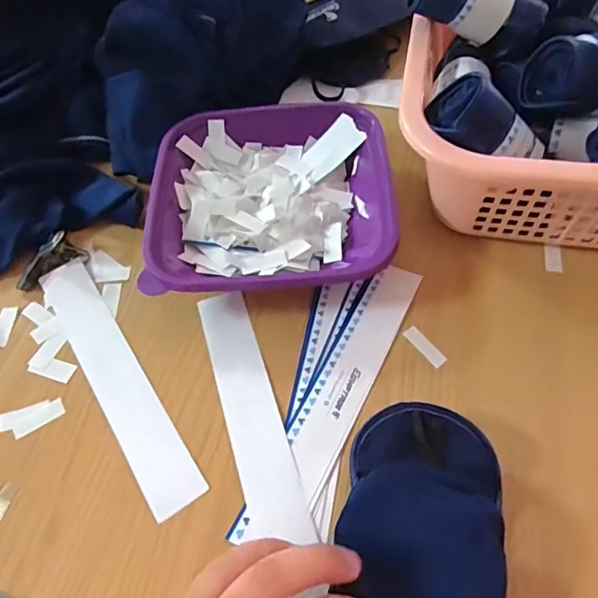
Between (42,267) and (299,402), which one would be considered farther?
(42,267)

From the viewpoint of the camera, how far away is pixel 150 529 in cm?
30.7

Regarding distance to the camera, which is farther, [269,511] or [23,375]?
[23,375]

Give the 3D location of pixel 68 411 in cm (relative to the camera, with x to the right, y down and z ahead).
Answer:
(-15.8, 7.7, 35.3)

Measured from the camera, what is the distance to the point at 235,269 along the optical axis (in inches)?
15.22

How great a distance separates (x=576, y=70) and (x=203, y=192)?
0.928ft

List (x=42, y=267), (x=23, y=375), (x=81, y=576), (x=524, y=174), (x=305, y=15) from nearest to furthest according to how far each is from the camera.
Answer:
(x=81, y=576) < (x=524, y=174) < (x=23, y=375) < (x=42, y=267) < (x=305, y=15)

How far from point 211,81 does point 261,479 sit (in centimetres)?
34.7

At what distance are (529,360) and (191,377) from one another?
9.12 inches

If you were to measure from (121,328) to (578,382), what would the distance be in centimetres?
32.0

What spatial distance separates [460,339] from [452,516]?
0.134 meters

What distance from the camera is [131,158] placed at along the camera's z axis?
0.447 m

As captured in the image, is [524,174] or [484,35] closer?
[524,174]

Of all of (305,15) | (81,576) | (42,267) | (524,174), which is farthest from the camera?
(305,15)

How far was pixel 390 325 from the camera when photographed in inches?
14.41

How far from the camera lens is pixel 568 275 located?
379 mm

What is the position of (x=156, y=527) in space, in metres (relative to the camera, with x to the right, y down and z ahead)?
(-0.085, 0.136, 0.307)

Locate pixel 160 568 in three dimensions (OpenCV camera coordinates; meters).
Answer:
(-0.079, 0.154, 0.295)

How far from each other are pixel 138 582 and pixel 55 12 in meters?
0.464

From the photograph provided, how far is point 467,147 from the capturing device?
12.77 inches

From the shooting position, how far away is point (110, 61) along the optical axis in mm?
445

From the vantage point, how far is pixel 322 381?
0.349 m

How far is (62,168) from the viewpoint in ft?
1.506
